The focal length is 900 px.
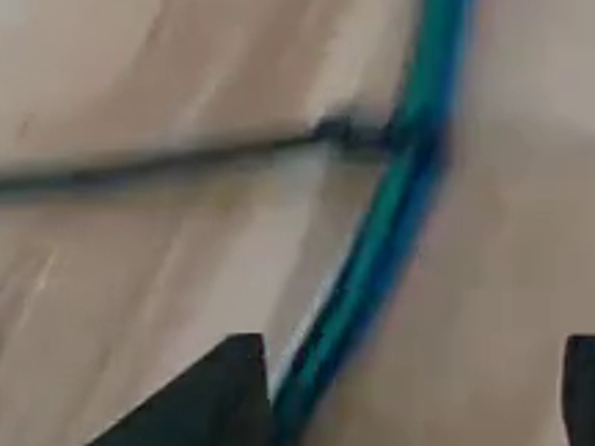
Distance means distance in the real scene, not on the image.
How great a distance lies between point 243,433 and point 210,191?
8.3cm

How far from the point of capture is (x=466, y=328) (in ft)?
0.475

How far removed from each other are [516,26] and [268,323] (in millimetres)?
69

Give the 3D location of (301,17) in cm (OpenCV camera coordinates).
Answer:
(0.1, -3.9, 16.9)

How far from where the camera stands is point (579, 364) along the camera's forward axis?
9.8cm

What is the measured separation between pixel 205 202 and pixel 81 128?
0.031 meters

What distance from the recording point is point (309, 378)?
0.488 feet

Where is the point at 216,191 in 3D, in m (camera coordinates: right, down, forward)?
(-0.014, -0.006, 0.163)

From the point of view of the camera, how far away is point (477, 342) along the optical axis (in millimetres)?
144

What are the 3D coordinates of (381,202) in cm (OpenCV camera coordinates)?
(1.5, -0.4, 15.5)

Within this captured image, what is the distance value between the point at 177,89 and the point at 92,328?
0.155ft

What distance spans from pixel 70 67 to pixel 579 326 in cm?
10.8

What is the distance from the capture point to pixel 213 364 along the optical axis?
9.4cm

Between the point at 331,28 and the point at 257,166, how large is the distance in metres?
0.030

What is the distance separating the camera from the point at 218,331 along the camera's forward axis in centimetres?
15.5

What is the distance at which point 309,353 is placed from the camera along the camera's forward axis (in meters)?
0.150

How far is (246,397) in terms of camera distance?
0.284 ft

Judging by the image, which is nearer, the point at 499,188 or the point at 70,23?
the point at 499,188

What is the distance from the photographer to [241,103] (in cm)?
16.7
